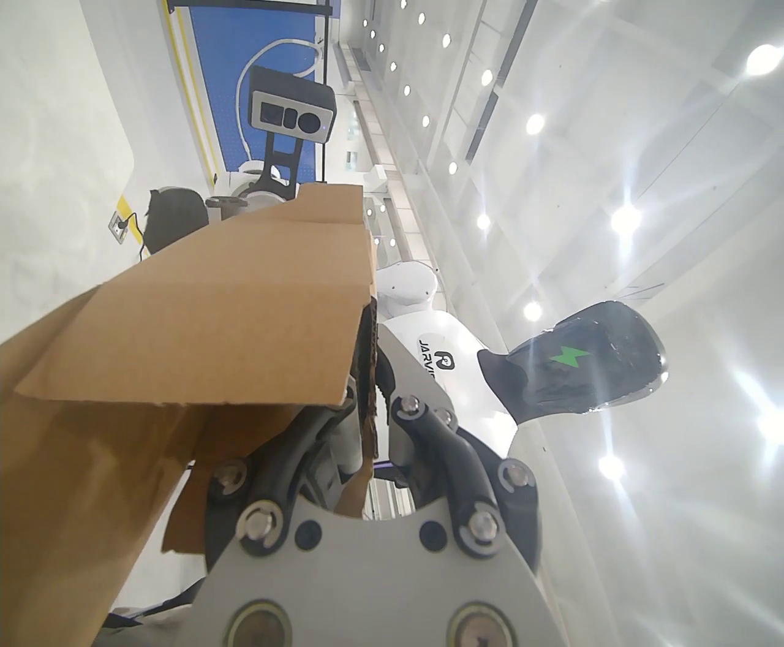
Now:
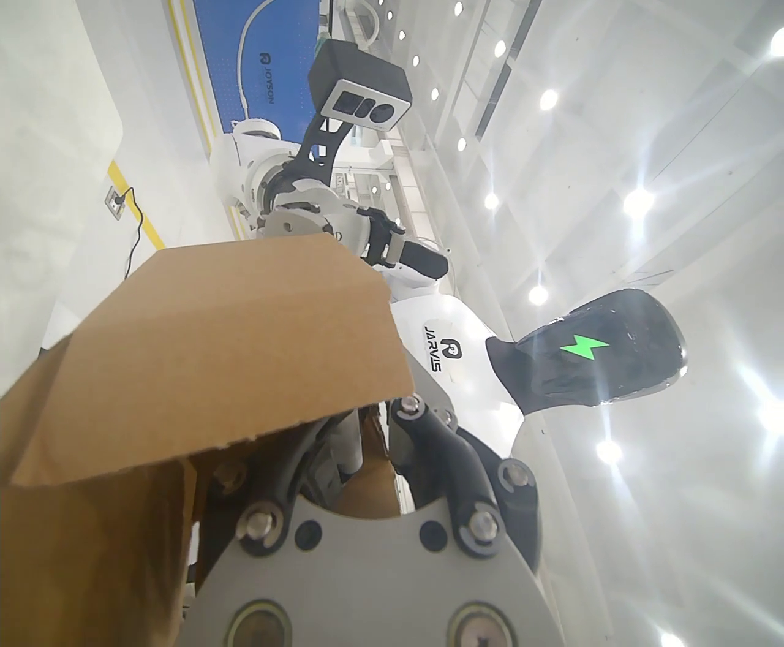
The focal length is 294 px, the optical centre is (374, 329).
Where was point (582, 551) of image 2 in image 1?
[589, 571]
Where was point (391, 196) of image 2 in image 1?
[386, 218]
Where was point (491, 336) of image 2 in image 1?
[482, 348]
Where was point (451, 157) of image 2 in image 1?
[442, 180]
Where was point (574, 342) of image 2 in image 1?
[561, 352]
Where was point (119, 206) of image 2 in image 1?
[122, 230]
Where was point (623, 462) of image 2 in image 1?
[626, 478]
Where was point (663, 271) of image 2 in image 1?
[654, 285]
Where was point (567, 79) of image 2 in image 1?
[552, 104]
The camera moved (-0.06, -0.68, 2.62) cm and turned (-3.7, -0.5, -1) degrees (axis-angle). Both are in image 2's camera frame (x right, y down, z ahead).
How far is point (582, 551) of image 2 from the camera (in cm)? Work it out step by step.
Match in image 1: (589, 571)
Lens distortion: too large to triangulate
Depth by eye ≈ 356.4 cm
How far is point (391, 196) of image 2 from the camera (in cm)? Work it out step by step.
Match in image 1: (386, 218)
Lens distortion: small
With the camera's turn undone = (386, 218) rotated by (3.7, 0.5, 1) degrees = (391, 196)
Parallax in x = 391 - 391 = 0 px, too small to triangulate
Depth by eye ≈ 649.3 cm
